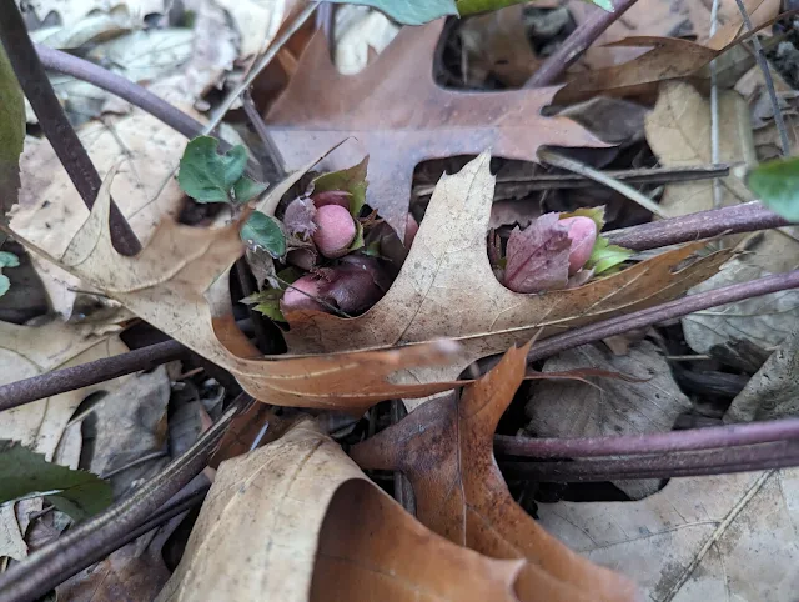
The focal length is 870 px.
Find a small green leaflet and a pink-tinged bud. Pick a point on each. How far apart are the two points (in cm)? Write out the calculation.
Small green leaflet: pixel (215, 172), depth ≈ 25.1 cm
Pink-tinged bud: pixel (579, 240), depth ≈ 25.1 cm
Difference in the image plane ≈ 10.7 cm
Depth difference = 25.1 - 25.1 = 0.0 cm
Straight-line distance = √(difference in the image plane² + depth difference²) = √(10.7² + 0.0²) = 10.7 cm
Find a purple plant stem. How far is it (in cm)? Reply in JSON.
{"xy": [697, 226], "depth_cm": 26.3}
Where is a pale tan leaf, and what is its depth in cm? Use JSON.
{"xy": [477, 295], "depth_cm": 25.0}
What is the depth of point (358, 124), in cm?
31.0
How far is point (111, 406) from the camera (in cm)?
29.1
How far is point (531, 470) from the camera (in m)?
0.252
